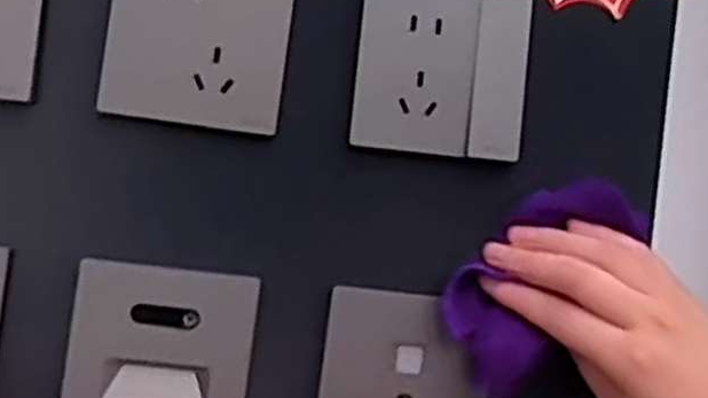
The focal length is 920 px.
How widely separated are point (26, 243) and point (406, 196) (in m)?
0.183

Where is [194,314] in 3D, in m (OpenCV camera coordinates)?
(-0.076, 0.055, 0.448)

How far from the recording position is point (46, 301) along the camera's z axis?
0.447 metres

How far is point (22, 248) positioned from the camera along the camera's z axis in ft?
1.460

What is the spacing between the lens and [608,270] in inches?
17.03

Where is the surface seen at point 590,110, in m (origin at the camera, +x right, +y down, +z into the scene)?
(0.120, -0.045, 0.461)

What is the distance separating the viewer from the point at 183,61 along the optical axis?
444 millimetres

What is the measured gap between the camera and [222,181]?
451 mm

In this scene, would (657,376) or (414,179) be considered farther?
(414,179)

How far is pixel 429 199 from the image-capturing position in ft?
1.491

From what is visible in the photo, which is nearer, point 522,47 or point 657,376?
point 657,376

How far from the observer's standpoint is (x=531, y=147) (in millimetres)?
456

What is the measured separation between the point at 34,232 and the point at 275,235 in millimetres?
114

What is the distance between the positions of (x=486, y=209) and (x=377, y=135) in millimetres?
66

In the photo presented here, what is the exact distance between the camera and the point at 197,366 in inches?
17.70

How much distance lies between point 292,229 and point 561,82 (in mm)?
154

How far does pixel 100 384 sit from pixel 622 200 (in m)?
0.268

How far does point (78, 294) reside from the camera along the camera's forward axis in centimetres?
44.3

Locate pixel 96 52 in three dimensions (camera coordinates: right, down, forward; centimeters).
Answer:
(-12.2, -7.0, 44.0)

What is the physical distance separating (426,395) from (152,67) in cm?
20.9
